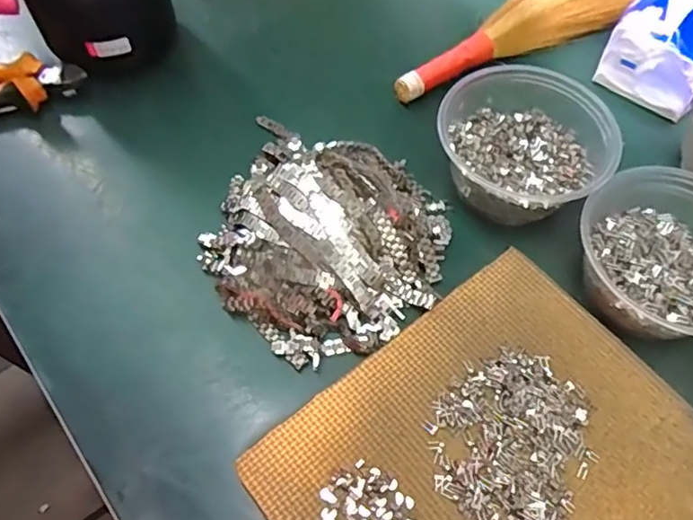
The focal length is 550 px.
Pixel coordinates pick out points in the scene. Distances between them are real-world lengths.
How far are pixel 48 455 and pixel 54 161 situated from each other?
32.73 inches

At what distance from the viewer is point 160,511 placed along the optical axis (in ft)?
1.091

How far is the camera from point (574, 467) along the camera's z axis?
1.124 feet

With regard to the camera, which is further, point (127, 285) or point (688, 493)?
point (127, 285)

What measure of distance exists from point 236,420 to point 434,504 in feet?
0.463

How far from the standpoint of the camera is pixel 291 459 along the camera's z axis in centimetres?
34.1

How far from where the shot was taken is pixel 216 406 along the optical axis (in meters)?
0.373

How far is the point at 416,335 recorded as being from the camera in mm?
392

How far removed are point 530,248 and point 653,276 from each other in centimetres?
9.8

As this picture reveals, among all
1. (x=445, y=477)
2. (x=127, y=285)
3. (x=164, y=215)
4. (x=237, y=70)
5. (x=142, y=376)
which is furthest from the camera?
(x=237, y=70)

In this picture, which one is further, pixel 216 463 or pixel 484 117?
pixel 484 117

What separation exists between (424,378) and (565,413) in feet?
0.317

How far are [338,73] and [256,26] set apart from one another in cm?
9.5

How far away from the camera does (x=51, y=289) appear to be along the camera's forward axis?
409mm

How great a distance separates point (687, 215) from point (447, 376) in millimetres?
228

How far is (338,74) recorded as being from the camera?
0.542 metres

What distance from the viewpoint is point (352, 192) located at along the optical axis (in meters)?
0.411

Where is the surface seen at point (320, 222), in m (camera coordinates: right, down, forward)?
(-0.017, -0.025, 0.386)

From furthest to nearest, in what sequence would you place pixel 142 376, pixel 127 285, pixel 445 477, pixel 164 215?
pixel 164 215
pixel 127 285
pixel 142 376
pixel 445 477

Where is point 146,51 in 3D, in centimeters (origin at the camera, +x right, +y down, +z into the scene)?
(-18.4, -19.0, 53.4)

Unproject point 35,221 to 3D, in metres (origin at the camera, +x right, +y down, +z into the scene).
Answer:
(-0.238, -0.028, 0.432)

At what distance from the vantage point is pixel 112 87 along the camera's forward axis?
0.529 m

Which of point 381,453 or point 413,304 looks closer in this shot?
point 381,453
